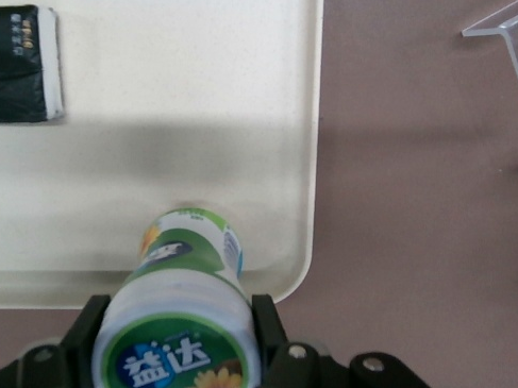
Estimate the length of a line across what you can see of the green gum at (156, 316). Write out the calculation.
True size ≈ 4.7 cm
Edge pixels: (103, 316), (251, 316)
Size in the image = 251 − 103 = 148 px
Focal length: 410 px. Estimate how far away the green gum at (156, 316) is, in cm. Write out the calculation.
Distance from the camera = focal length × true size / size in the image = 410 × 4.7 / 148 = 13.0 cm
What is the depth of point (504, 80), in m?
0.21
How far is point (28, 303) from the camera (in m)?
0.24
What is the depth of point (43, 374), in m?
0.10
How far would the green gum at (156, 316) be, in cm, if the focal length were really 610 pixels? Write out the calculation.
Distance from the camera = focal length × true size / size in the image = 610 × 4.7 / 148 = 19.4 cm
